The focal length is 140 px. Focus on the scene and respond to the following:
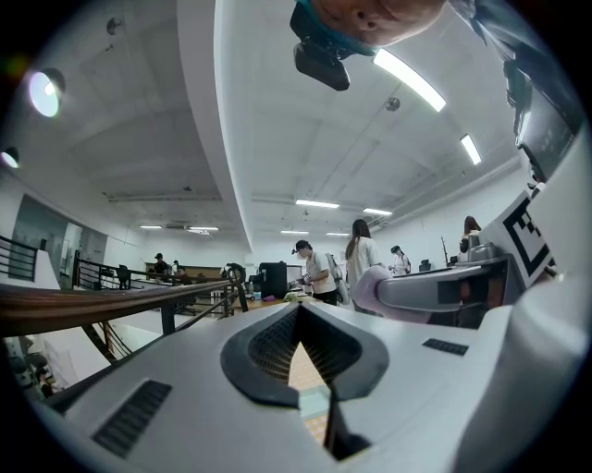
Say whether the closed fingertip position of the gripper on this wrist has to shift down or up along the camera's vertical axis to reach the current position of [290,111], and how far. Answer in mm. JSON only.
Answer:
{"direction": "up", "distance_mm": 2161}

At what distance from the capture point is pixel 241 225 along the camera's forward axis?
2.90m

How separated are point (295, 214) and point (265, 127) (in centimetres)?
347.4

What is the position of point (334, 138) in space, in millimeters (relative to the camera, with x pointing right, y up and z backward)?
(738, 1965, -2426)

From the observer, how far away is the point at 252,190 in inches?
156.58

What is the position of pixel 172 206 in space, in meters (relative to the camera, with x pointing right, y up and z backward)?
(-4.406, 1.026, -3.896)

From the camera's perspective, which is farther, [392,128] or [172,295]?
[392,128]

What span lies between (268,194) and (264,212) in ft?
3.36

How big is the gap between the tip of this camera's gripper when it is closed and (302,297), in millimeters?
1915

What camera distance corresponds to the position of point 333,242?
250.72 inches

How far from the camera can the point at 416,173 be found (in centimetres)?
315.4

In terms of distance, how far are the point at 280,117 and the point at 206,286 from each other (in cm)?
272.2

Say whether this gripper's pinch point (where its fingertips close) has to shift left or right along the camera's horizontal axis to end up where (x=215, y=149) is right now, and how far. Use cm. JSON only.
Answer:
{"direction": "left", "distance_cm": 74.6}

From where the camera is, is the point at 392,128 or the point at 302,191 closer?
the point at 392,128

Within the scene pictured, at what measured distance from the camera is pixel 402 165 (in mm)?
2974

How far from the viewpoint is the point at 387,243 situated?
201.27 inches

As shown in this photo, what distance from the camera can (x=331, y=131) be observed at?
228.6 centimetres

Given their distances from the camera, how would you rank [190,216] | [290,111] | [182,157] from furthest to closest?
[190,216]
[182,157]
[290,111]

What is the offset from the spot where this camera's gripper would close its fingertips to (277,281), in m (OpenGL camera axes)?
(-0.281, -0.556, -1.674)

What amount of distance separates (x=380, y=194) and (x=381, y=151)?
1.92m

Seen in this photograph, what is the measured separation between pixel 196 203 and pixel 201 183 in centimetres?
110.7

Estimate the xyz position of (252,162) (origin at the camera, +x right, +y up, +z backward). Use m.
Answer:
(-1.056, 1.706, -2.933)

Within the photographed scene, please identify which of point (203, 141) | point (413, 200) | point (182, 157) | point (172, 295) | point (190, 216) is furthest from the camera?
point (190, 216)

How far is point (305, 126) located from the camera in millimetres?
2186

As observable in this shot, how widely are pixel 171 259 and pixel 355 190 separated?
7.64 meters

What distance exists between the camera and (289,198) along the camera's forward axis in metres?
4.39

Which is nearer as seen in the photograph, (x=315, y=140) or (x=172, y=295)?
(x=172, y=295)
